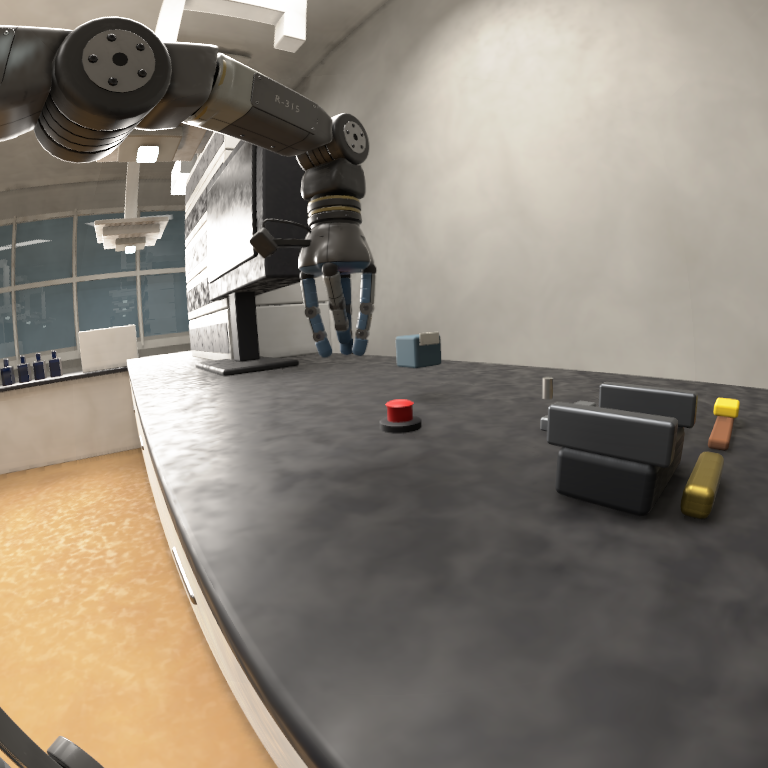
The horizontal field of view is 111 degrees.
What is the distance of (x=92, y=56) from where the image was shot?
13.4 cm

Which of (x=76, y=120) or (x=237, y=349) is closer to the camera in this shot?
(x=76, y=120)

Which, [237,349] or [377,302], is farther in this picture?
[377,302]

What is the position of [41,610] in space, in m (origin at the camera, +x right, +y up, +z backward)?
(-1.477, -0.976, -1.045)

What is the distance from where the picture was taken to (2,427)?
97.45 inches

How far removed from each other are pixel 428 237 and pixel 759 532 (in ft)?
6.179

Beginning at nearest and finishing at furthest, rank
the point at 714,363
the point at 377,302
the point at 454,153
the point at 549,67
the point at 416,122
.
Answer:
the point at 714,363
the point at 549,67
the point at 454,153
the point at 416,122
the point at 377,302

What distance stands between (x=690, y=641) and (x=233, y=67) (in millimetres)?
492

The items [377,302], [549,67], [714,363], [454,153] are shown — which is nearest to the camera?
[714,363]

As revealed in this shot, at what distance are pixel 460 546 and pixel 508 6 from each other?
6.957 ft

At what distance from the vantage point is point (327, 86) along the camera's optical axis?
7.718 ft

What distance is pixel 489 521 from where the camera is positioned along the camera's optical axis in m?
0.284

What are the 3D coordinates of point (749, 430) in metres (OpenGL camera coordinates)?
(0.506, -0.064, -0.379)

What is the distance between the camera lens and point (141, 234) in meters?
2.351

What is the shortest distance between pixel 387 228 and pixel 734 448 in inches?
80.40

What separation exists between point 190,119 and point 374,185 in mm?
2101

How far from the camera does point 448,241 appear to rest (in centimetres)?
177.2

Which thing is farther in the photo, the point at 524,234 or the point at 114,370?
the point at 114,370

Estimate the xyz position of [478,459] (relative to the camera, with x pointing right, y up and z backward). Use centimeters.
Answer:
(10.3, -8.2, -41.7)

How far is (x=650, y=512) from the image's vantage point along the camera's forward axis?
25.5 centimetres

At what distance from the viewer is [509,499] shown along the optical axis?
317mm

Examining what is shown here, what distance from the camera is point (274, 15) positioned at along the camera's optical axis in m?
1.267

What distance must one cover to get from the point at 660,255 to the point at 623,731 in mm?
1367
